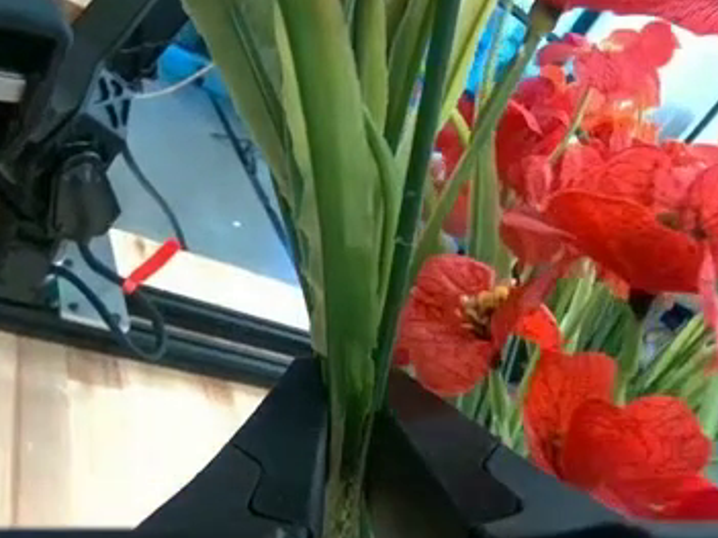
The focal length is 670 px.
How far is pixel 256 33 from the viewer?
0.294 ft

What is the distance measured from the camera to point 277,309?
0.65 metres

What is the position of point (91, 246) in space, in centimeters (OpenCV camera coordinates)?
(-19.3, -1.6, 45.9)

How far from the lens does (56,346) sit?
1.408 ft

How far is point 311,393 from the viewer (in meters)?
0.09

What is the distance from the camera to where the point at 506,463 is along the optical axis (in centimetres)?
7.1

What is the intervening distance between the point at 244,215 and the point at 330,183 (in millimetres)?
3011

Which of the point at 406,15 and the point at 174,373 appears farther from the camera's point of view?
the point at 174,373

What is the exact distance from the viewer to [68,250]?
44.0 centimetres

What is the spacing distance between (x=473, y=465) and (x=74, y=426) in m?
0.37

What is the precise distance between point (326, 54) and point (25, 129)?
171 millimetres

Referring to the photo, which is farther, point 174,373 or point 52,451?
point 174,373

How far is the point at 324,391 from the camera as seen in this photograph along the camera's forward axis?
0.09m

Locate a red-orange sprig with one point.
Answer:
(622, 187)

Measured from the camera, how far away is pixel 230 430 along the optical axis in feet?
1.53

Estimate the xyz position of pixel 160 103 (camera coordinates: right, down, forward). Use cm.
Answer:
(-114.1, -95.1, 371.0)

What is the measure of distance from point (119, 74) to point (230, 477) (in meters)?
0.35

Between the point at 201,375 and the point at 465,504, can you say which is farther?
the point at 201,375
